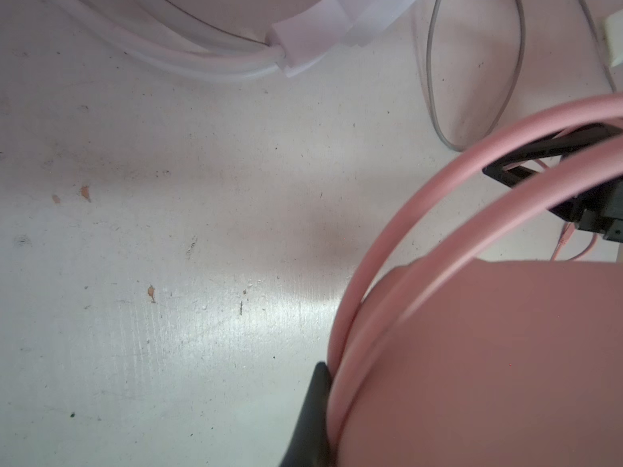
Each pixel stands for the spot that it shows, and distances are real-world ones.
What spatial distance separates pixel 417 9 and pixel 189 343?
0.299 meters

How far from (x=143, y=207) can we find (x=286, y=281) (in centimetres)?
10.4

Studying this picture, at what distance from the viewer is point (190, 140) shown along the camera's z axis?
6.71 inches

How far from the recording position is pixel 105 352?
176mm

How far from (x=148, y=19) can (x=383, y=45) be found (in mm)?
159

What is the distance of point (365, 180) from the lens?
0.225m

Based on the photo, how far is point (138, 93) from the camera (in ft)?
0.514

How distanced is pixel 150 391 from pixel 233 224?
116 mm

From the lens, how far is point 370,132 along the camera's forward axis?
0.715 feet

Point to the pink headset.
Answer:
(531, 366)

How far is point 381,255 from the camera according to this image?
0.074m

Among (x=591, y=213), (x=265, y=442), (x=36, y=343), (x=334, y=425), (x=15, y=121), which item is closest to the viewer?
(x=334, y=425)

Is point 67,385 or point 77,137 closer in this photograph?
point 77,137

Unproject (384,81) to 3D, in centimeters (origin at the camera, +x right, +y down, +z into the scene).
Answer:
(6.1, -11.7, 21.5)

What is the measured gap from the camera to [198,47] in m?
0.163

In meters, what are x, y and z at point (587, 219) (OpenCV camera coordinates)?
(0.212, -0.010, 0.188)

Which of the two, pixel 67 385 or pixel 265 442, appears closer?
pixel 67 385

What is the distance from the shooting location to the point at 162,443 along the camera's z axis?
200mm
